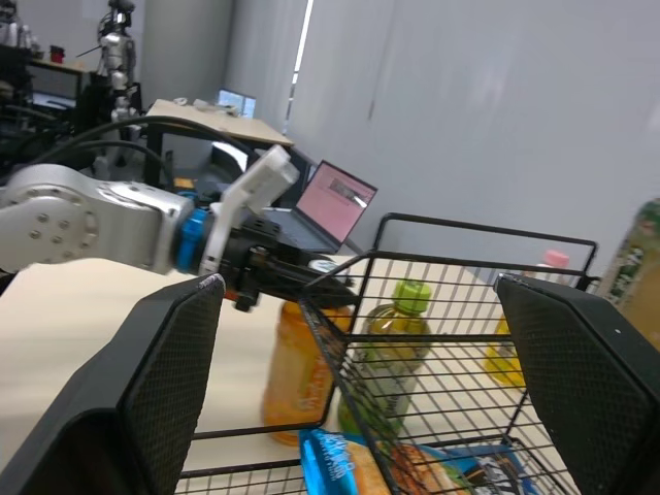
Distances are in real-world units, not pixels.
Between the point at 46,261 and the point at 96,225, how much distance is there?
0.127 feet

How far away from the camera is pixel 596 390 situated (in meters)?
0.065

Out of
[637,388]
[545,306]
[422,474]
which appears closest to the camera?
[637,388]

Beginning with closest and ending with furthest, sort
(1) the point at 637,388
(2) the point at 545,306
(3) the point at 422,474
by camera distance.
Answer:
1. (1) the point at 637,388
2. (2) the point at 545,306
3. (3) the point at 422,474

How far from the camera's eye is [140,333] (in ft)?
0.217

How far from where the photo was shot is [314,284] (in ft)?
0.843

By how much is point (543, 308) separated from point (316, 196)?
1122 millimetres

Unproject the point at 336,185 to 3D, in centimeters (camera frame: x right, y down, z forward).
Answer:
(1.6, -18.3, 114.4)

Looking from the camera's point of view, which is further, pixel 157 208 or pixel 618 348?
pixel 157 208

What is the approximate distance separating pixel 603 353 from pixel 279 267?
0.797 ft

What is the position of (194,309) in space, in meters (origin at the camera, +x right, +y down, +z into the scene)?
(-0.027, 0.012, 0.080)

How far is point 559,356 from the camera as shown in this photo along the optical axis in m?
0.075

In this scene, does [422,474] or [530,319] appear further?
[422,474]

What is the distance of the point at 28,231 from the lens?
9.59 inches

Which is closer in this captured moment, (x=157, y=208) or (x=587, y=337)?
(x=587, y=337)

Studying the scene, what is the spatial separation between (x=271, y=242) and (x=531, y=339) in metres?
0.225

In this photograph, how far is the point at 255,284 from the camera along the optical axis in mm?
291

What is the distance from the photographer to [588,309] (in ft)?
0.236

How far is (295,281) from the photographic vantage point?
0.293 m

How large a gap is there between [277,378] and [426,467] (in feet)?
0.439

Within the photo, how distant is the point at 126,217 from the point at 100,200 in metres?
0.018

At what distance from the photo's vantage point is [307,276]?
0.977 ft

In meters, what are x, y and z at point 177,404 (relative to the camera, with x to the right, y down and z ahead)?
(-0.027, 0.027, 0.071)
